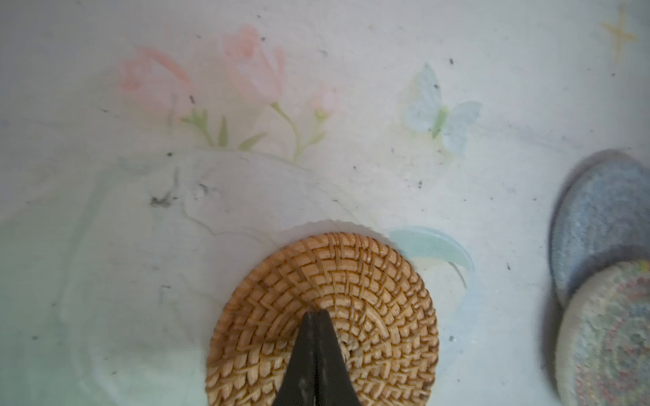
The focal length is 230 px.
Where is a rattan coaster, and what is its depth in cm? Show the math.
Pixel: (369, 298)
Endpoints: (219, 319), (436, 319)
Span in the image = 436 - 219 = 217 px
Real span: about 10.1 cm
Depth = focal length * real span / span in the image = 230 * 10.1 / 217 = 10.7 cm
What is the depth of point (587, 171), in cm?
14.1
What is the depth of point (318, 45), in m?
0.101
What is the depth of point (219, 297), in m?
0.093
